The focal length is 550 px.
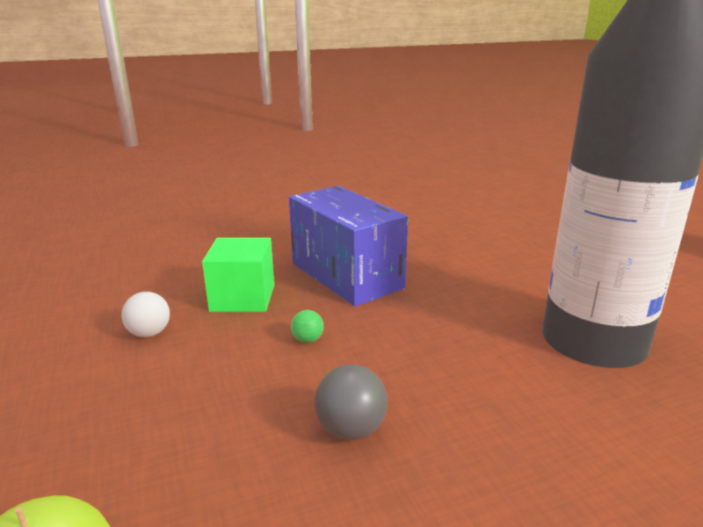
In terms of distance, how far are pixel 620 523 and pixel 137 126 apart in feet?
4.25

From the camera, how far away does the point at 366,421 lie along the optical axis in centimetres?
35.2

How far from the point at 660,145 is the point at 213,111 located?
1303 mm

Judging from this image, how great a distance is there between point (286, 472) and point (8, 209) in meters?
0.67

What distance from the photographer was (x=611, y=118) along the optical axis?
377 mm

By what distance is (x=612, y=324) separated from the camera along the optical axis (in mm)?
430

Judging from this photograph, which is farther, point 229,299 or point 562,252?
point 229,299

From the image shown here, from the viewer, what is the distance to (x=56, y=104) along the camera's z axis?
5.274ft

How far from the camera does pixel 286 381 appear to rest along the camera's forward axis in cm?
43.4

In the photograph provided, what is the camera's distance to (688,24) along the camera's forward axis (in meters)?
0.35

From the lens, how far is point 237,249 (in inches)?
20.84

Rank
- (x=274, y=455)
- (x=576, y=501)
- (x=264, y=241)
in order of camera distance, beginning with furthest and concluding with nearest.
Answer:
(x=264, y=241) → (x=274, y=455) → (x=576, y=501)

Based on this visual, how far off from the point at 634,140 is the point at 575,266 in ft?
0.34

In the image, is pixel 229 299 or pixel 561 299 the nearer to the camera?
pixel 561 299

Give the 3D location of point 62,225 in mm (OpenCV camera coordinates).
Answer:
(-386, -51, 739)

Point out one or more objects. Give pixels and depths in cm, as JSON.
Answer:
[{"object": "cube", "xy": [239, 275], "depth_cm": 51.4}, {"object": "ball", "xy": [351, 402], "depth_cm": 35.0}]

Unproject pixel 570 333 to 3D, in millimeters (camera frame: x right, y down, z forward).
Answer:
(179, 57, 452)

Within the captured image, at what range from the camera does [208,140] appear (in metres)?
1.18
